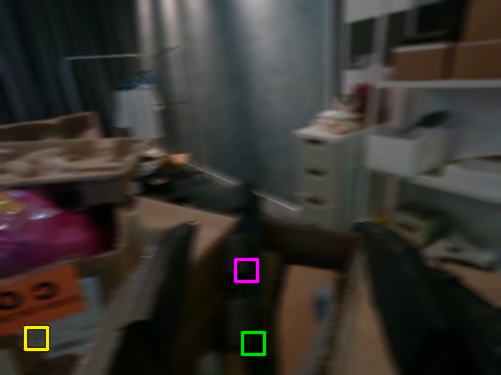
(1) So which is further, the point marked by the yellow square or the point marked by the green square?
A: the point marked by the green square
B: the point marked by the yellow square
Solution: B
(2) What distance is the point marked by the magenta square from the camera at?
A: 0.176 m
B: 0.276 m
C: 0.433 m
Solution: B
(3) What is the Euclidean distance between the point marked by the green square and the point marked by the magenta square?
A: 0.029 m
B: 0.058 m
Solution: B
